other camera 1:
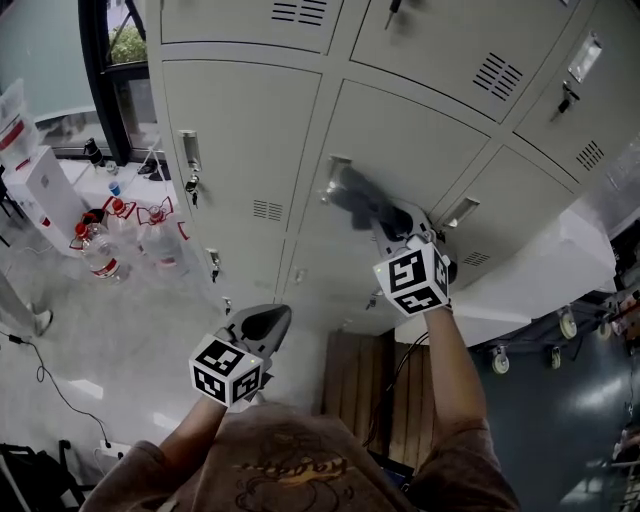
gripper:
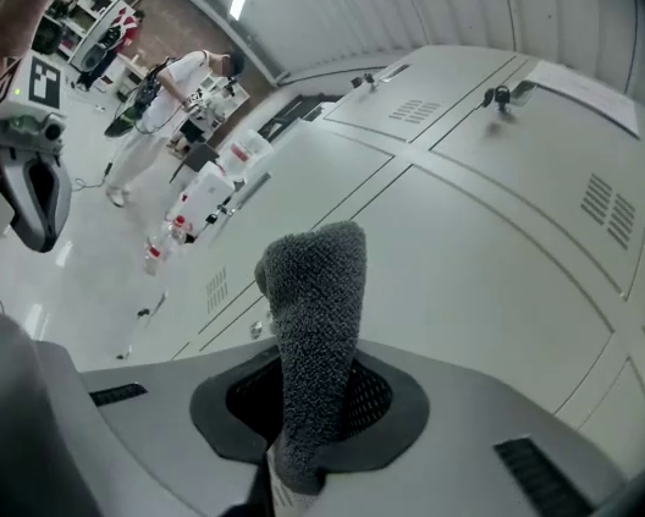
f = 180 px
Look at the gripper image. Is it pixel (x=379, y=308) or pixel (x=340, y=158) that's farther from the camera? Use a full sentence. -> Measured from the camera, the farther of pixel (x=379, y=308) and pixel (x=340, y=158) is pixel (x=340, y=158).
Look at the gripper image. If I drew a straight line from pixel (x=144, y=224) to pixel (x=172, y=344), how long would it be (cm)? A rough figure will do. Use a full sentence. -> The segment joining pixel (x=144, y=224) and pixel (x=172, y=344) has a length of 183 cm.
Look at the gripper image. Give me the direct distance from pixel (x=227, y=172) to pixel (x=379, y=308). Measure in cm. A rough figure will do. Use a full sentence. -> Pixel (x=227, y=172) and pixel (x=379, y=308) are 170 cm apart.
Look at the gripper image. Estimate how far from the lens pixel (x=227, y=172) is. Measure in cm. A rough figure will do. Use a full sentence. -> In camera coordinates, pixel (x=227, y=172) has a depth of 139 cm.
